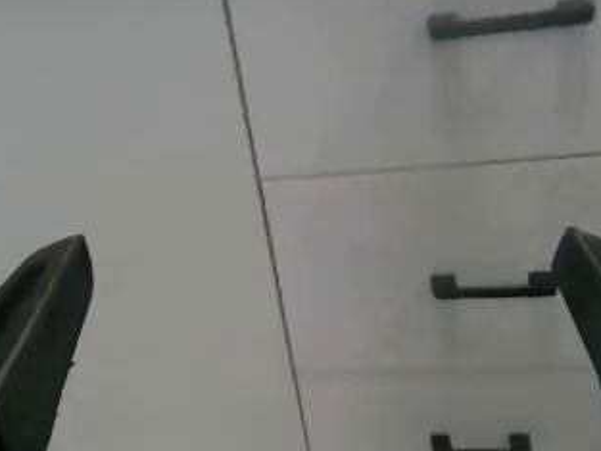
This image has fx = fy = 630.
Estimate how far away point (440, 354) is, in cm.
62.0
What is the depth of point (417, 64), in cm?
45.6
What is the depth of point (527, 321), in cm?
58.7
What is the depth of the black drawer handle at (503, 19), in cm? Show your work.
Physical size ≈ 11.0 cm
Opposite edges: (429, 28), (595, 9)
Size in pixels = √((595 − 429)² + (28 − 9)²) = 167 px
Depth = focal length × physical size ÷ size in pixels = 630 × 11.0 ÷ 167 = 41.5 cm
